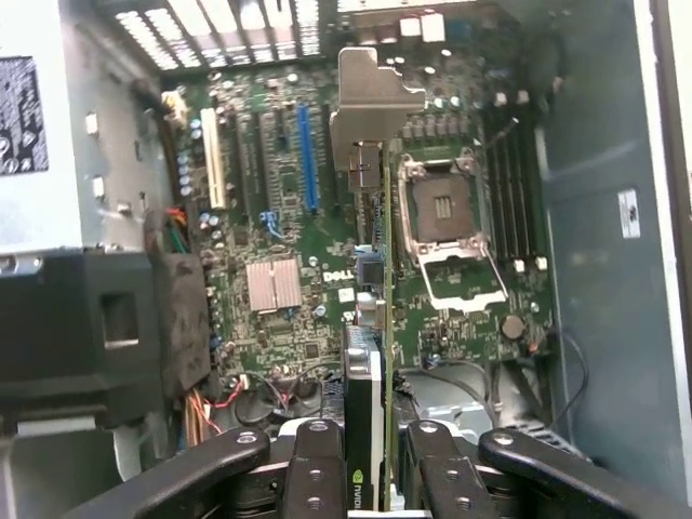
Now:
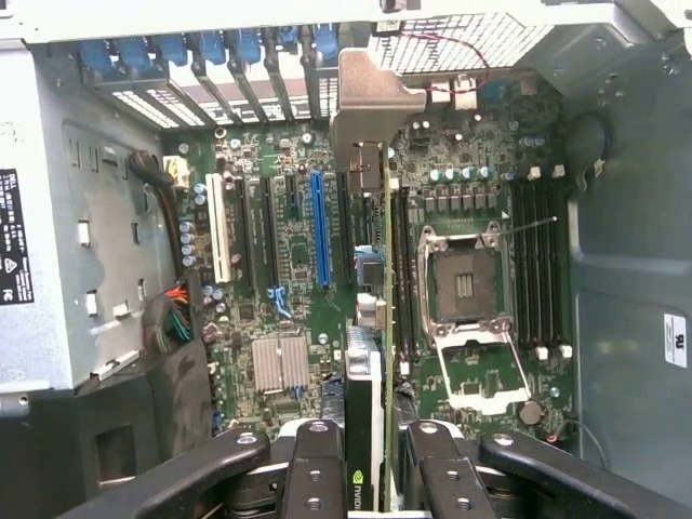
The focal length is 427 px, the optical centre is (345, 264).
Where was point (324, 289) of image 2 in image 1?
[313, 214]
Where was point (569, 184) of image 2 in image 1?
[533, 110]
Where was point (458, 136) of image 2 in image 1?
[430, 70]
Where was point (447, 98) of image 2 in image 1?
[417, 32]
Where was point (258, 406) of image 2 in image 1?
[254, 328]
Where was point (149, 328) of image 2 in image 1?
[150, 234]
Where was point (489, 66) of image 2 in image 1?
[454, 2]
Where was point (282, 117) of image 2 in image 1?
[270, 59]
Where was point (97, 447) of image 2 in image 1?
[103, 308]
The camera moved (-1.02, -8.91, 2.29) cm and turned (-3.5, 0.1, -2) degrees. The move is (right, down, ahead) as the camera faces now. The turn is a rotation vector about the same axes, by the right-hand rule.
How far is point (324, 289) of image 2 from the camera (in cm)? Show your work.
Same point in image 1: (313, 214)
Lens distortion: small
Corrected for the turn = (313, 214) rotated by (3.5, -0.1, 2) degrees = (314, 186)
Shift in y = 186 − 289 = -103 px
Pixels from centre = 186 − 264 = -78 px
Depth = (focal length × move down − pixels from centre × move ahead) / shift = (427 × (-8.91) − (-78) × 2.29) / (-103) = (-3804.57 − (-178.62)) / (-103) = -3625.95 / (-103) = 35.2 cm
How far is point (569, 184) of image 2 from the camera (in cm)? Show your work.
Same point in image 1: (533, 110)
Lens distortion: small
Corrected for the turn = (533, 110) rotated by (3.5, -0.1, 2) degrees = (542, 87)
Shift in y = 87 − 184 = -97 px
Pixels from centre = 87 − 264 = -177 px
Depth = (focal length × move down − pixels from centre × move ahead) / shift = (427 × (-8.91) − (-177) × 2.29) / (-97) = (-3804.57 − (-405.33)) / (-97) = -3399.24 / (-97) = 35.0 cm
